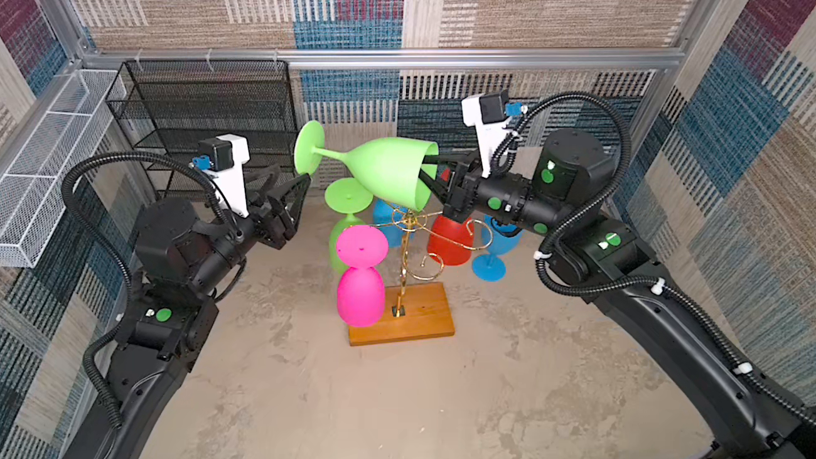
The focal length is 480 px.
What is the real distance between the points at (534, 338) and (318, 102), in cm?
68.5
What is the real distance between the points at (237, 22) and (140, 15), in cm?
17.9
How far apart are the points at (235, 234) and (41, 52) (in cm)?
61.9
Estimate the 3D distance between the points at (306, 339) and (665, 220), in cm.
82.2
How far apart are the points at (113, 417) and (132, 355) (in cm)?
6.1
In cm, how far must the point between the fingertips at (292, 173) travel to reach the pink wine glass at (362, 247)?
14.5
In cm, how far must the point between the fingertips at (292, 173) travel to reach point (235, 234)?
12.7
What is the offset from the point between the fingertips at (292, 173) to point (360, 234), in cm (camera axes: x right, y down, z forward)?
9.2, 8.2, 6.2
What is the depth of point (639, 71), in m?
1.02
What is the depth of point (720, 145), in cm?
87.8
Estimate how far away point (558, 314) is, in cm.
99.5
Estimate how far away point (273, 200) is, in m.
0.56
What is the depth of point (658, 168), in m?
1.07
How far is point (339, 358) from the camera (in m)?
0.94
